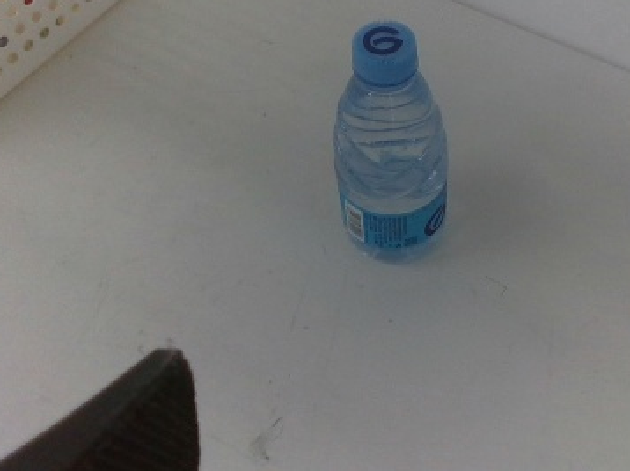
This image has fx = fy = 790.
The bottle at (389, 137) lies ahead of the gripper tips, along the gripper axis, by 29 cm.
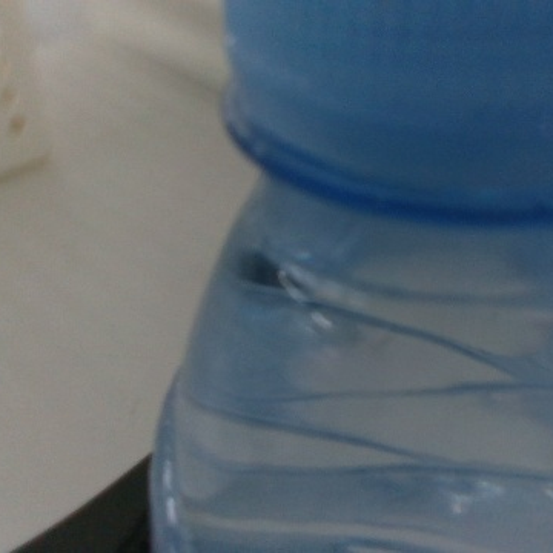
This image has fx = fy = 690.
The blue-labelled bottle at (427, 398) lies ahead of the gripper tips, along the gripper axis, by 8 cm.
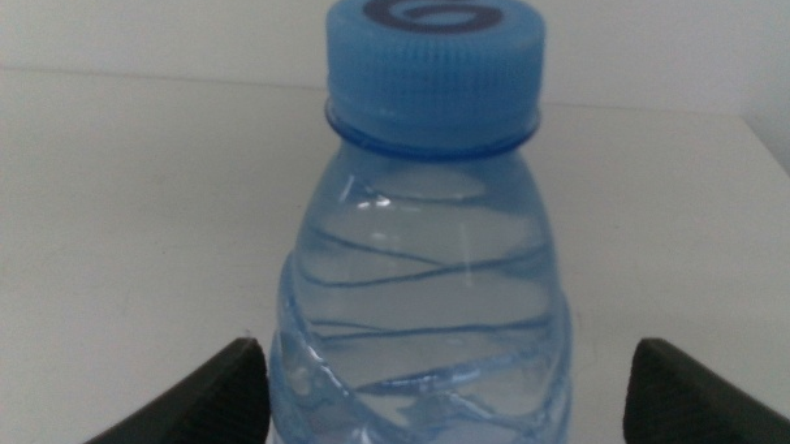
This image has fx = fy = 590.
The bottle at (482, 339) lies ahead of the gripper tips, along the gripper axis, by 11 cm.
